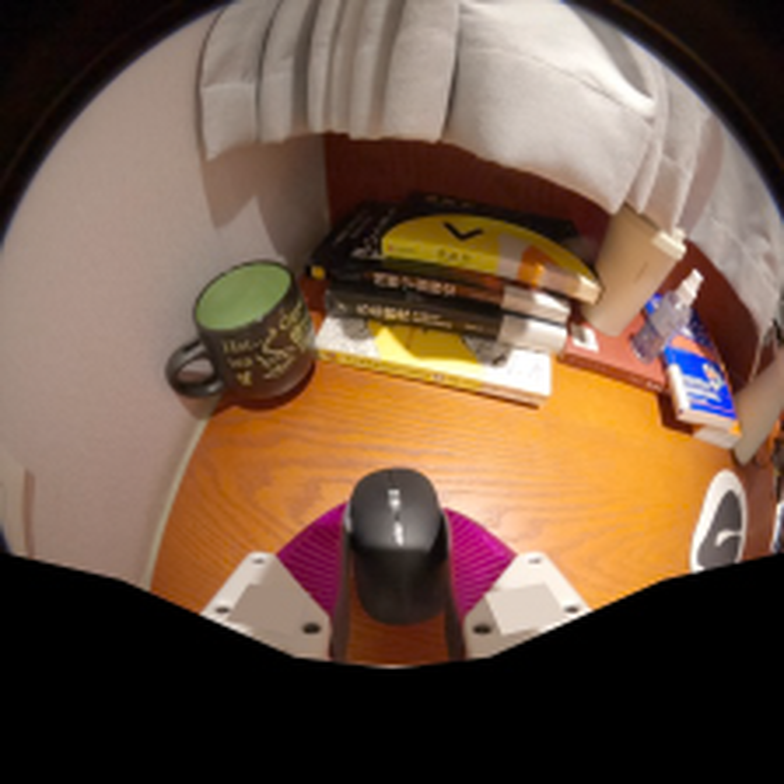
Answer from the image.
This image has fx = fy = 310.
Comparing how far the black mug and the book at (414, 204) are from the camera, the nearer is the black mug.
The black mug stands 3.9 inches high.
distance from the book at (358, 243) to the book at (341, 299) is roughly 2.5 inches
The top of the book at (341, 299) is 2.2 inches above the tabletop.
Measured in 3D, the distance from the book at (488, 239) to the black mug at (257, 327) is 8.3 inches.
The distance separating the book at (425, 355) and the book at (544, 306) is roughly 4.4 inches.
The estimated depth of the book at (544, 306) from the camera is 9.1 inches.
